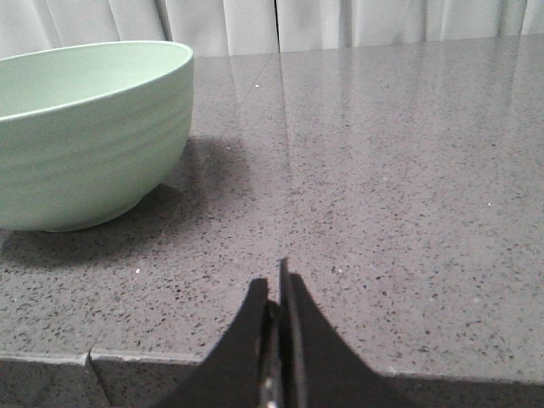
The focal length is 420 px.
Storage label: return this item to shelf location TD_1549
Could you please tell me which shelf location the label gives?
TD_1549
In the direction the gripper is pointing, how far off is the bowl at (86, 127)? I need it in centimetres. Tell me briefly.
Around 11.0 cm forward.
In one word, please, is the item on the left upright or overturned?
Upright
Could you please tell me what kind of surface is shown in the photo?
A speckled, stone-like grey surface
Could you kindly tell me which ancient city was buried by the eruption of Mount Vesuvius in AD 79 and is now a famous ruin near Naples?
Pompeii
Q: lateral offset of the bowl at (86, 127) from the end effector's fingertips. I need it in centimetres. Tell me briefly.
Roughly 9.5 cm to the left for the bowl at (86, 127).
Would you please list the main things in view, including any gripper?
A pale green bowl, a black gripper
